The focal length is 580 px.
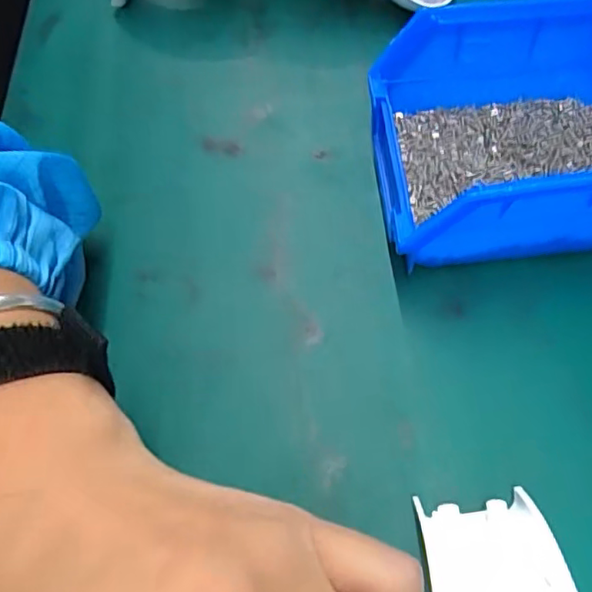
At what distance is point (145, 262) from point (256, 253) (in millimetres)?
55

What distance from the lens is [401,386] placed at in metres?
0.249

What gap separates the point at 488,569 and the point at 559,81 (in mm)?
229

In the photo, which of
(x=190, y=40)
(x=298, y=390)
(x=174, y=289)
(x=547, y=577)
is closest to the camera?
(x=547, y=577)

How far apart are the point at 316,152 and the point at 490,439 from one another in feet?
0.557

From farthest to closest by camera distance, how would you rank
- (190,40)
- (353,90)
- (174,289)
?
1. (190,40)
2. (353,90)
3. (174,289)

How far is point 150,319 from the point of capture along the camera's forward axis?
0.906ft

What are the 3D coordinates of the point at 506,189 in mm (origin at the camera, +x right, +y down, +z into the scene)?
(78, -39, 206)

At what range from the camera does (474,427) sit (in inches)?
9.59

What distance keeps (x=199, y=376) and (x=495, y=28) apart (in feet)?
0.680

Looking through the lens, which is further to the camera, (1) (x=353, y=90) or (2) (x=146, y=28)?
(2) (x=146, y=28)

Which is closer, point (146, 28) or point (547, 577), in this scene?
point (547, 577)

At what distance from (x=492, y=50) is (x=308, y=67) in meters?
0.120

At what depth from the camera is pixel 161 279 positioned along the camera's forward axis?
0.936ft

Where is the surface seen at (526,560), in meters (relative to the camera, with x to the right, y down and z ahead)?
(0.077, 0.087, 0.195)

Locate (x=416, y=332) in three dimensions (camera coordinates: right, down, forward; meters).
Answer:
(0.055, 0.016, 0.261)

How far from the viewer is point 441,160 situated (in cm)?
28.1

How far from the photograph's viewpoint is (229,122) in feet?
1.074

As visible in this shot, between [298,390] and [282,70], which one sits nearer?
[298,390]

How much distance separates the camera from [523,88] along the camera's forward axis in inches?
11.20

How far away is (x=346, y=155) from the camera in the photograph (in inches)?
12.14

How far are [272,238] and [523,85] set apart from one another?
15.2 cm

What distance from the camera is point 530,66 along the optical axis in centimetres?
27.4
